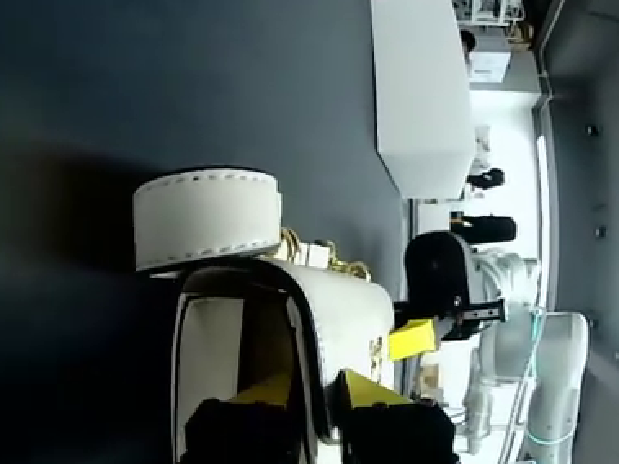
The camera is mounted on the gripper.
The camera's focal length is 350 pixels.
**Question:** Seen from the camera, which is farther off, the strap at (208, 214) or the spot at (529, 108)?
(1) the spot at (529, 108) (2) the strap at (208, 214)
**Answer:** 1

**Question:** The strap at (208, 214) to the spot at (538, 51), how far?
(1) 169.4cm (2) 306.8cm (3) 555.4cm
**Answer:** 3

**Question:** depth of the spot at (152, 84)
(1) 5.0cm (2) 10.6cm
**Answer:** 2

**Question:** Estimate the distance from the camera to the spot at (538, 51).
(1) 368.5cm (2) 801.4cm
**Answer:** 1

